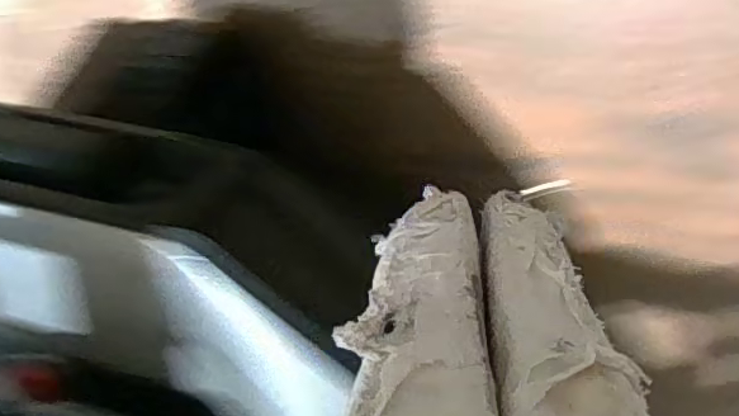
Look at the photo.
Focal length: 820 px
Q: What distance is the surface at [265, 20] from the camera at in centimeters? Format: JSON
A: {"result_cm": 58.6}
Q: What distance is the surface at [502, 138] from the camera at in centimeters? Format: JSON
A: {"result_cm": 55.5}
Q: What distance is the surface at [500, 26] from the camera at in centimeters? Format: JSON
A: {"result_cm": 51.7}
Q: What distance is the surface at [375, 168] from the camera at in centimeters? Format: JSON
A: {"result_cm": 60.8}
